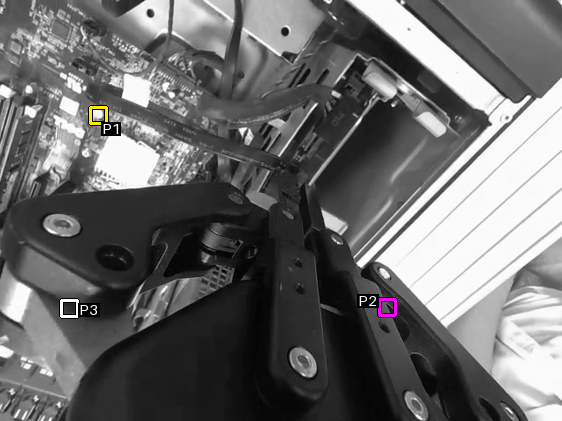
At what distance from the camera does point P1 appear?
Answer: Approximately 29.0 cm.
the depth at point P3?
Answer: Approximately 6.4 cm.
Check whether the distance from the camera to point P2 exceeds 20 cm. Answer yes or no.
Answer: No.
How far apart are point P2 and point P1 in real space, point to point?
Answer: Approximately 28.9 cm.
